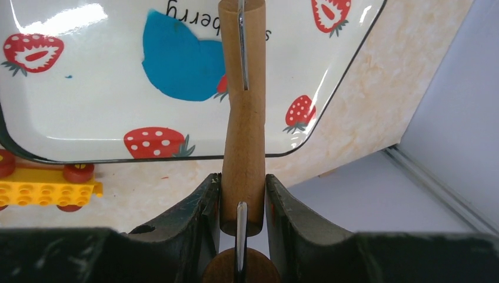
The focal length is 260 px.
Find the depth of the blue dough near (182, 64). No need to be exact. In this image, the depth of the blue dough near (182, 64) is roughly 25 cm.
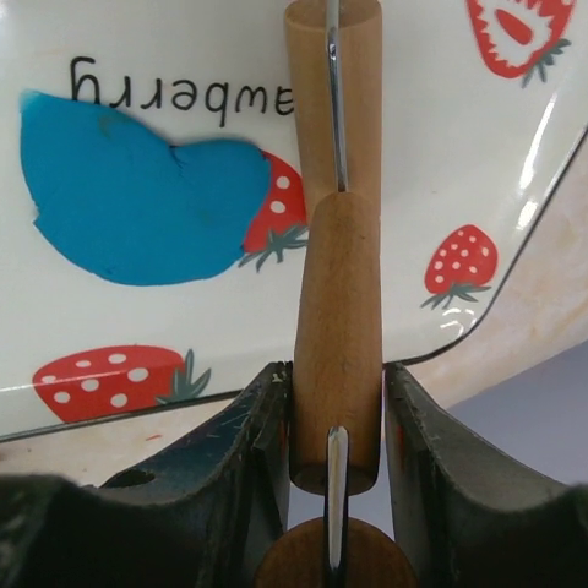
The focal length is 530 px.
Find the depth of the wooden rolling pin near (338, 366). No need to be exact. In this image, the depth of the wooden rolling pin near (338, 366) is roughly 13 cm.
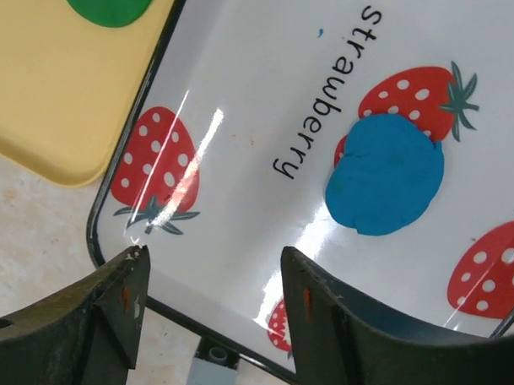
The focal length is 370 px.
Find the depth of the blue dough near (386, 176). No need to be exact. In this image, the depth of the blue dough near (386, 176) is roughly 22 cm.
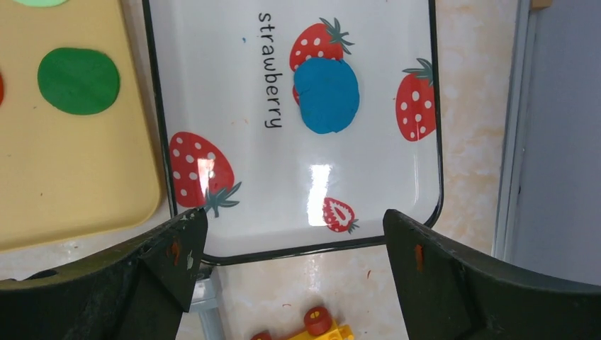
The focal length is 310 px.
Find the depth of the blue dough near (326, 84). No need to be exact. In this image, the depth of the blue dough near (326, 84) is roughly 30 cm.
